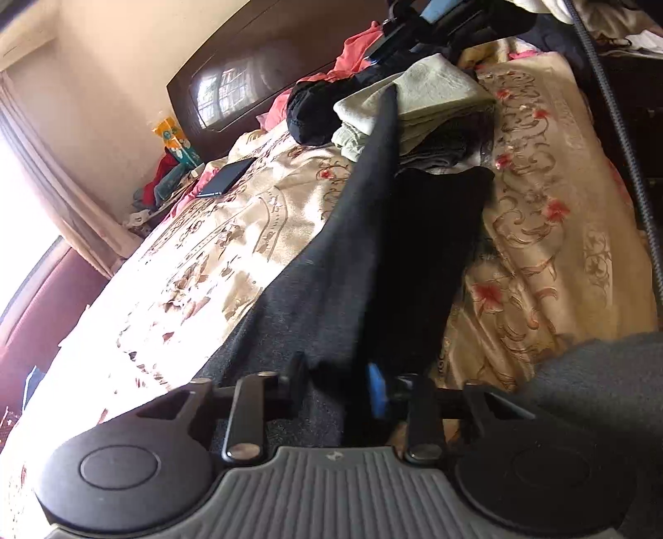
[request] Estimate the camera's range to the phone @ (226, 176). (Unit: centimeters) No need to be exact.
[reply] Roughly 92 cm from the viewpoint.
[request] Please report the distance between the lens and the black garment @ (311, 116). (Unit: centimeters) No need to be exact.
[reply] Its depth is about 52 cm.
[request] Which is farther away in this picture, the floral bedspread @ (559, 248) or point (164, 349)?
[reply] Point (164, 349), it's more distant.
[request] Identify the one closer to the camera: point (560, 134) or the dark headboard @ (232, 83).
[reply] The closer one is point (560, 134).
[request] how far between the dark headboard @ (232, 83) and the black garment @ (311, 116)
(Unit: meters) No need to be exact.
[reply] Roughly 0.87 m in a straight line.
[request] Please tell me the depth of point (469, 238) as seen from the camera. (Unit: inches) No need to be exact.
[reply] Estimated at 9 in.
